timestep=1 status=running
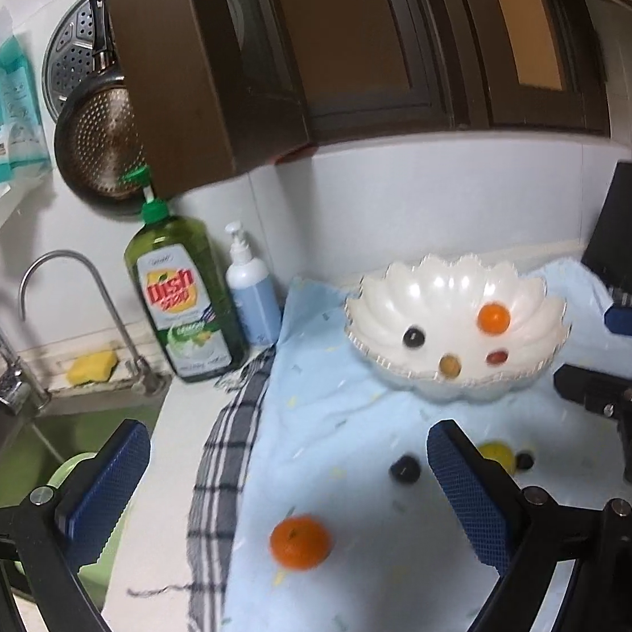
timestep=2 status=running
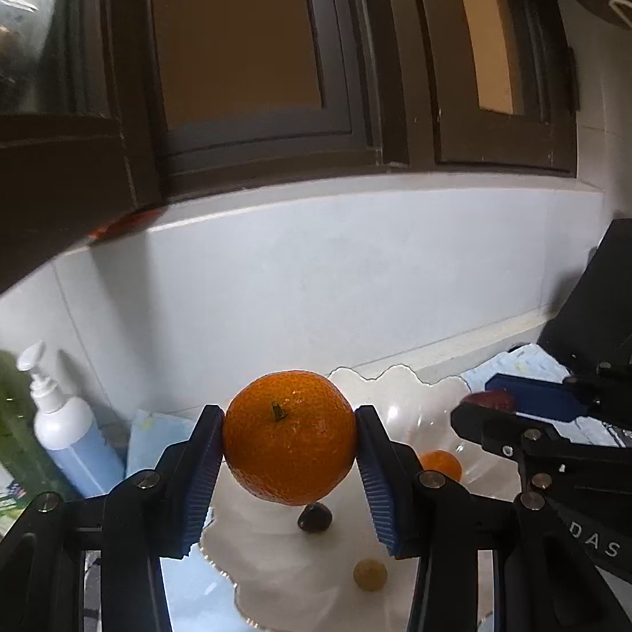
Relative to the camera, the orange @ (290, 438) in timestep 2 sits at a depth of 9.5 centimetres.
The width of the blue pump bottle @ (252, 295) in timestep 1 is 5.7 centimetres.
